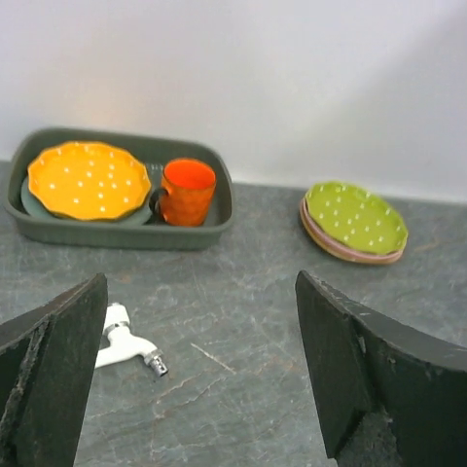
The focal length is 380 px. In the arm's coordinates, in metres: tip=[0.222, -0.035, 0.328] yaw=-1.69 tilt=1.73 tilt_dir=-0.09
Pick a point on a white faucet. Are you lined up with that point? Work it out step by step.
White faucet: pixel (123, 345)
Going straight down, the gripper lands: below the picture
Gap right in the picture ≈ -0.037 m
Gap up in the picture ≈ 0.153 m
Picture right, in the arm's axes = (cos(yaw), sin(yaw)) = (cos(-1.69), sin(-1.69)) = (-0.119, -0.993)
Picture up, in the arm's axes = (-sin(yaw), cos(yaw)) = (0.993, -0.119)
Move = gap right · picture right + gap up · picture up = -0.037 · (-0.119, -0.993) + 0.153 · (0.993, -0.119) = (0.156, 0.019) m
New position = tip + move = (0.222, -0.035) + (0.156, 0.019) = (0.378, -0.016) m
Length of the move = √(0.156² + 0.019²) = 0.157 m
Lined up (within 0.02 m)? 0.157 ≥ 0.02, so no
